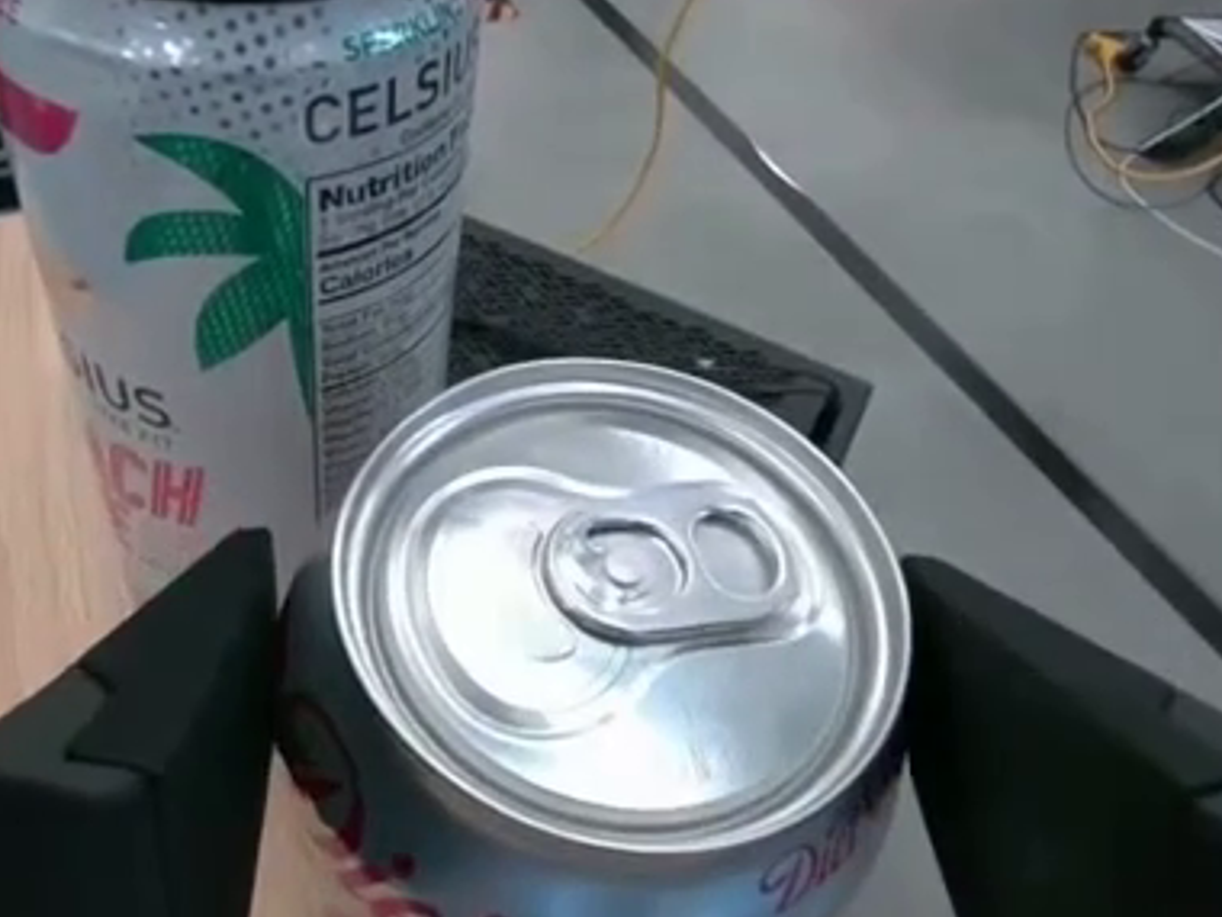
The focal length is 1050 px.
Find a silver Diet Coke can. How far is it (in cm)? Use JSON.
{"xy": [593, 651], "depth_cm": 9.3}
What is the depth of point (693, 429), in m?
0.111
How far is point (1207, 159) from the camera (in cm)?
238.3
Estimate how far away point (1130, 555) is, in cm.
158.5
